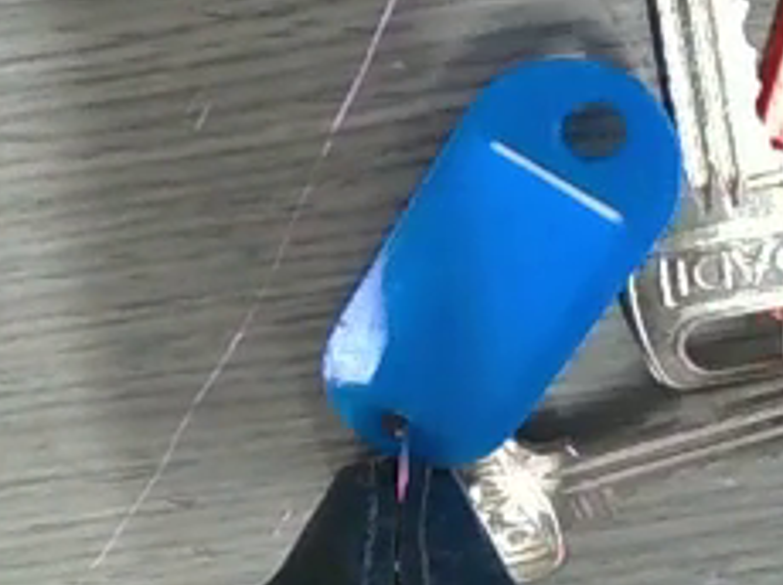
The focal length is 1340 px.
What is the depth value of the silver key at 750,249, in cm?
The camera is 13.4 cm from the silver key at 750,249.

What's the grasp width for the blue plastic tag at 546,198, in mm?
My estimate is 21 mm.

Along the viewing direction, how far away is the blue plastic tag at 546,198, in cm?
12.5 cm from the camera.

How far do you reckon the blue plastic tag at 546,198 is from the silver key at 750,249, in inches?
About 0.9 in apart.

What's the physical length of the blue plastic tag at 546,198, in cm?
4.6 cm, roughly.

